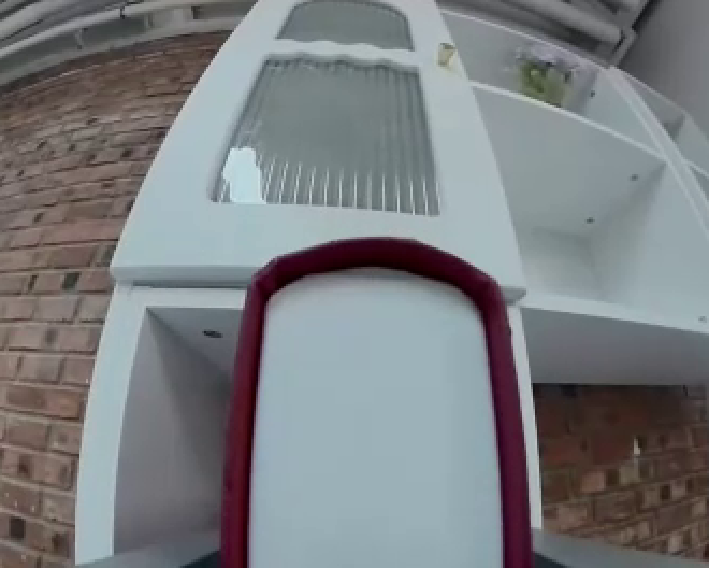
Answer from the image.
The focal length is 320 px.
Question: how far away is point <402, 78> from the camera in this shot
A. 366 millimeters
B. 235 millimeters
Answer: A

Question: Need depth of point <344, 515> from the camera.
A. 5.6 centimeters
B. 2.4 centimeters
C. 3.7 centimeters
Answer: A

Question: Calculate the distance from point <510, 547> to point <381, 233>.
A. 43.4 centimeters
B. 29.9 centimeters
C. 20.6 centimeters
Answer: C

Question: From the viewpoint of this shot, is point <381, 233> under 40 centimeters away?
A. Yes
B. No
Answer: A

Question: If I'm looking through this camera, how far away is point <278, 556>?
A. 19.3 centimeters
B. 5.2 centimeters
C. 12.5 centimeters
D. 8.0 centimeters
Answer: B

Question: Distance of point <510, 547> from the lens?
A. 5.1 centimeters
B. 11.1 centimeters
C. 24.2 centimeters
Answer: A

